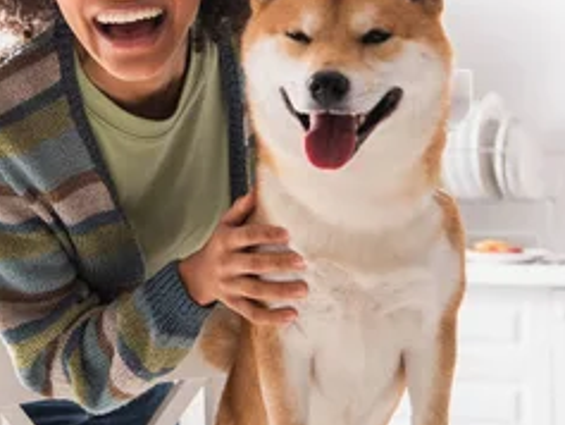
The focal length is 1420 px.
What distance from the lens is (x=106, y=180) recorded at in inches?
53.7

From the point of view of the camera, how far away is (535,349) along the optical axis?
3.05 metres

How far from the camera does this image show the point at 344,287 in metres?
1.04

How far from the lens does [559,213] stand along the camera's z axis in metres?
3.68

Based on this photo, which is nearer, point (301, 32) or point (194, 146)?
point (301, 32)

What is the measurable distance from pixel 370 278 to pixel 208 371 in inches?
18.7

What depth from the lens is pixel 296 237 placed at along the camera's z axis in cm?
105

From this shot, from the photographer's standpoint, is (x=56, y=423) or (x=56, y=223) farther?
(x=56, y=423)

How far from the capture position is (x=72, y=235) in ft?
4.44

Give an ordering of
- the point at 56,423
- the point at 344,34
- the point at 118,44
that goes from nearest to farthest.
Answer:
1. the point at 344,34
2. the point at 118,44
3. the point at 56,423

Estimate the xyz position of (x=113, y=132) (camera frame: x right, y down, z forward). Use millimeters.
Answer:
(-165, -78, 1387)

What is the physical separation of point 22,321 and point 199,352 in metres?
0.18

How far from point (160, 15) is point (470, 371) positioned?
200 centimetres

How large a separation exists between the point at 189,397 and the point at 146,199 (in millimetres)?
236

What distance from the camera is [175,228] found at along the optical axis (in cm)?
143

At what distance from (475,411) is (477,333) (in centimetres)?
17

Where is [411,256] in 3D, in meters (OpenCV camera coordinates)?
(0.09, 0.03, 1.04)

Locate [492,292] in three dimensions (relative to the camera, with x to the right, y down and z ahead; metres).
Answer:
(0.46, 0.17, 3.09)

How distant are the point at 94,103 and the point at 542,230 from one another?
2454mm

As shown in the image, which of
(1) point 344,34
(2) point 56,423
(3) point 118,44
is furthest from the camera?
(2) point 56,423

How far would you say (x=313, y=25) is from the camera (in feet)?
3.30

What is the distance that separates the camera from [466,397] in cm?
310
